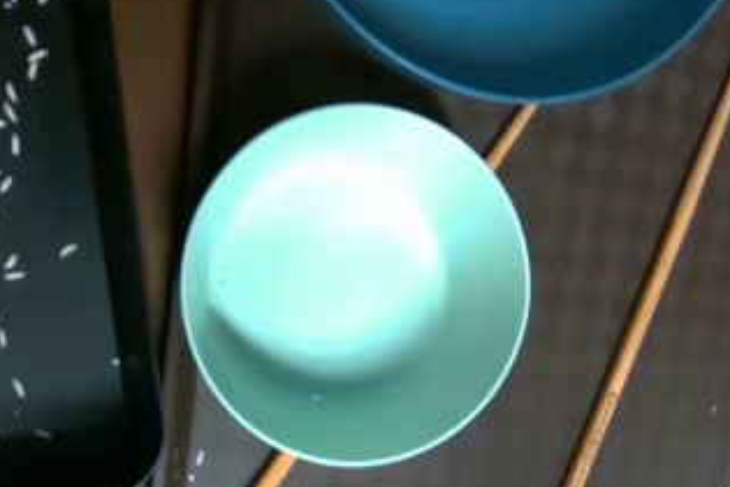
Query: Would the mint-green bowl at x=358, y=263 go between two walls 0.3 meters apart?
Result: yes
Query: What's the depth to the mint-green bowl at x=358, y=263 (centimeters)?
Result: 29.4 centimeters
